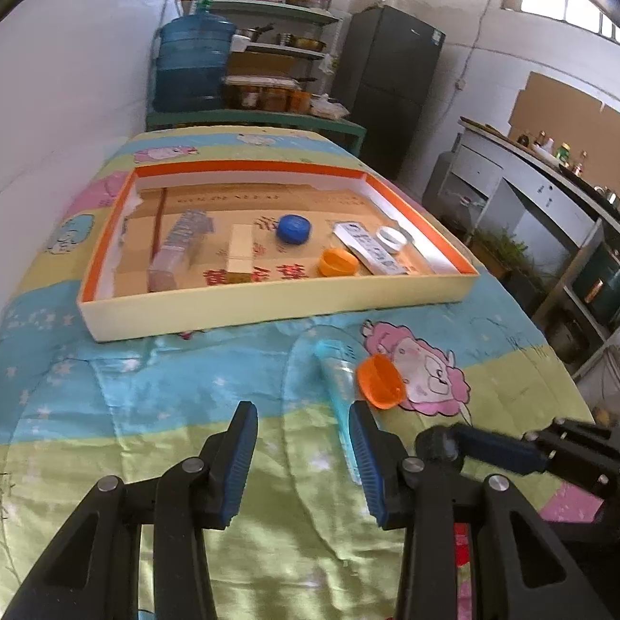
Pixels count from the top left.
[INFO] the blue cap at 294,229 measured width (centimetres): 2.8
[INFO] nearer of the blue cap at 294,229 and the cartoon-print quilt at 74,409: cartoon-print quilt
